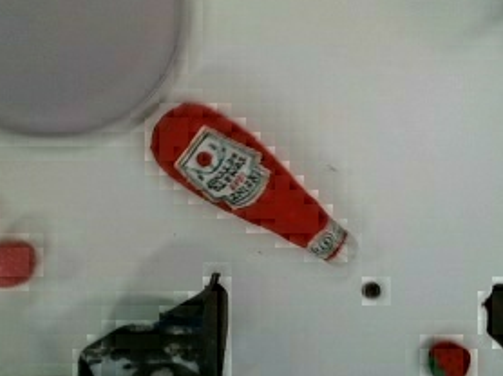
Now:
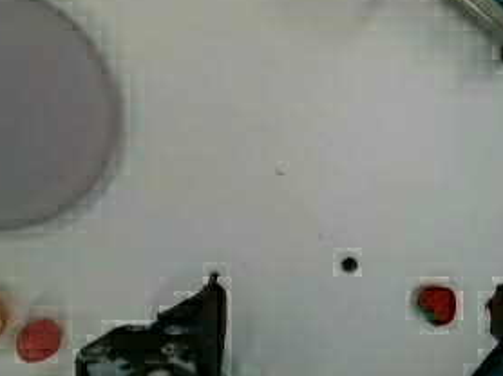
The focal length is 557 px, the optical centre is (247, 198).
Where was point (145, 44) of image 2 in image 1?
out of view
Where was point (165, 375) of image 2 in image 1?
on the gripper
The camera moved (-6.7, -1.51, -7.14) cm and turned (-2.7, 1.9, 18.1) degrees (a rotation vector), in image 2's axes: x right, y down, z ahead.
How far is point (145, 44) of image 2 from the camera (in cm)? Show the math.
Same point in image 1: out of view, so can't triangulate
Estimated depth ≈ 41.9 cm
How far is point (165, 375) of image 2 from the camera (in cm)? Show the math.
Same point in image 1: it moves with the camera, so can't triangulate
Estimated depth ≈ 10.0 cm
